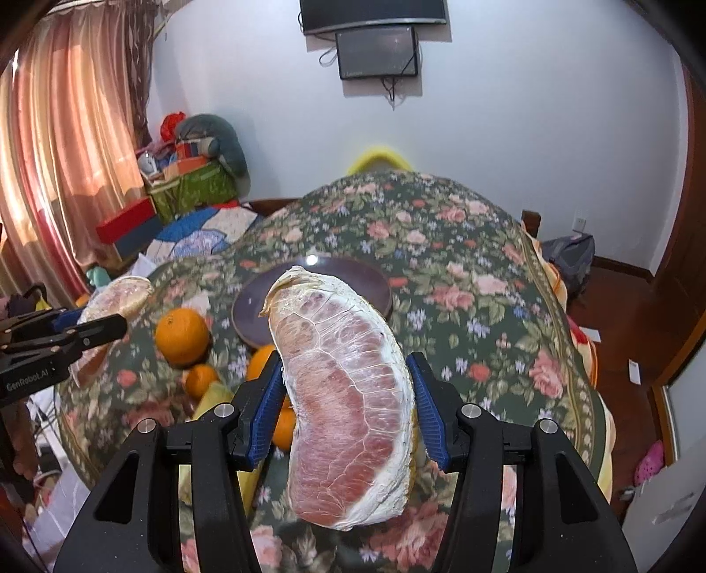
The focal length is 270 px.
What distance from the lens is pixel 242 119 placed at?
1.39 metres

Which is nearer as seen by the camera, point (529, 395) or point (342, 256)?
point (529, 395)

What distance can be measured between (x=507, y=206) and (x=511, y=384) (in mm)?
1429

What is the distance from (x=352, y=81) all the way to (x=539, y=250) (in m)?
1.23

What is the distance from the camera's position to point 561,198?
1.13 meters

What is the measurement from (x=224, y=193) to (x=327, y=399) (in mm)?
1820

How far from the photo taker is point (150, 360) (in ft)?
0.87

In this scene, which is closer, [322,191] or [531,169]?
[322,191]

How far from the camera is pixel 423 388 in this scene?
3.53 inches

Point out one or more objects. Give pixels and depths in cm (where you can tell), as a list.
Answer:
- wall screen (374, 48)
- larger pomelo segment (349, 396): 9.4 cm
- floral cloth (464, 281): 36.5 cm

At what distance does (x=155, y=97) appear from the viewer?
1.33m

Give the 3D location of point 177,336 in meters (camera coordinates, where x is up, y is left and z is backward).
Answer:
(-0.046, 0.178, -0.249)

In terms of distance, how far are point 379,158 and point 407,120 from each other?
262mm

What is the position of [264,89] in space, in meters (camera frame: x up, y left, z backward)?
(1.206, 0.475, -1.239)

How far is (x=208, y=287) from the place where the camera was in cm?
36.7

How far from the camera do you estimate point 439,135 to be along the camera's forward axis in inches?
46.64

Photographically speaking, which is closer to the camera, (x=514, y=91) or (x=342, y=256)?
(x=342, y=256)

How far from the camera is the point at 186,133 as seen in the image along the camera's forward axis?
1.34 metres
